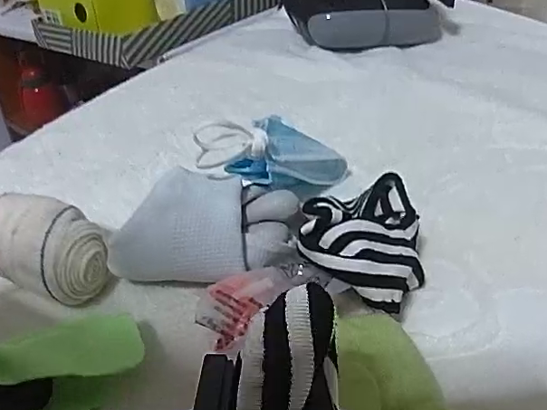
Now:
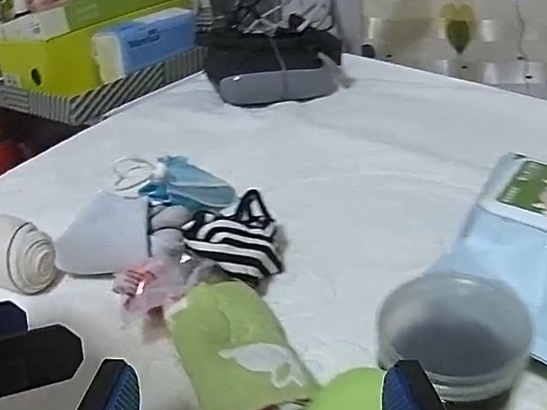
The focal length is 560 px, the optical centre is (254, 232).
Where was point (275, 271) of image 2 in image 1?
[416, 286]
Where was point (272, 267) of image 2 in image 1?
[414, 282]
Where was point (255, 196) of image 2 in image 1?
[395, 183]
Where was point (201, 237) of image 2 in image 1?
[327, 247]
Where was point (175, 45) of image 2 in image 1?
out of view
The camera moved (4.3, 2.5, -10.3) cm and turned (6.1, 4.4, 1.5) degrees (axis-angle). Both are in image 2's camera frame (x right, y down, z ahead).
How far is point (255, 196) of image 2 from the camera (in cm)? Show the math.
Same point in image 1: (395, 183)
Lens distortion: small
Corrected for the turn = (395, 183) rotated by (-6.1, -4.4, -1.5) degrees = (349, 240)
Shift in x = 349 − 255 = 94 px
Pixels from centre = 349 − 254 = 95 px
Depth = (focal length × move right − pixels from centre × move ahead) / shift = (560 × 4.3 − 95 × (-10.3)) / 94 = (2408 − (-978.5)) / 94 = 3386.5 / 94 = 36.0 cm
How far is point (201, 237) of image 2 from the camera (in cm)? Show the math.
Same point in image 1: (327, 247)
Lens distortion: small
Corrected for the turn = (327, 247) rotated by (-6.1, -4.4, -1.5) degrees = (285, 305)
Shift in x = 285 − 201 = 84 px
Pixels from centre = 285 − 254 = 31 px
Depth = (focal length × move right − pixels from centre × move ahead) / shift = (560 × 4.3 − 31 × (-10.3)) / 84 = (2408 − (-319.3)) / 84 = 2727.3 / 84 = 32.5 cm
